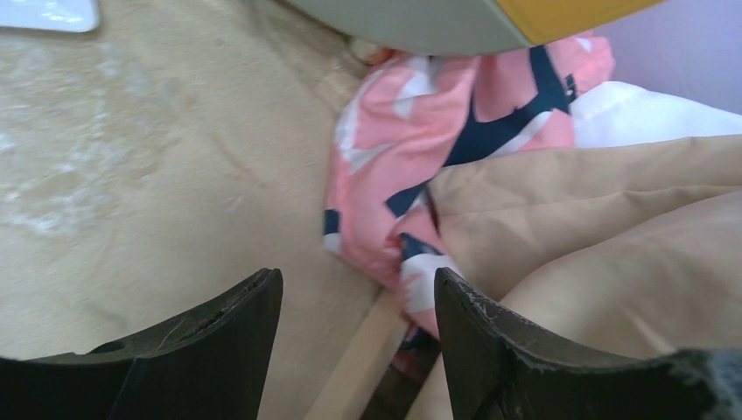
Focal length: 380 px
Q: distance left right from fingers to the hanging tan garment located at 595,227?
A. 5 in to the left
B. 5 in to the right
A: B
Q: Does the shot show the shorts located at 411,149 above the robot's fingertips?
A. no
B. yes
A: B
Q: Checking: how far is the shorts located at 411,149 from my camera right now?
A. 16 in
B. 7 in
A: B
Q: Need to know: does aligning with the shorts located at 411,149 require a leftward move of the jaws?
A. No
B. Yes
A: A
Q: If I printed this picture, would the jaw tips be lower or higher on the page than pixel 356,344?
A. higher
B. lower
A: A
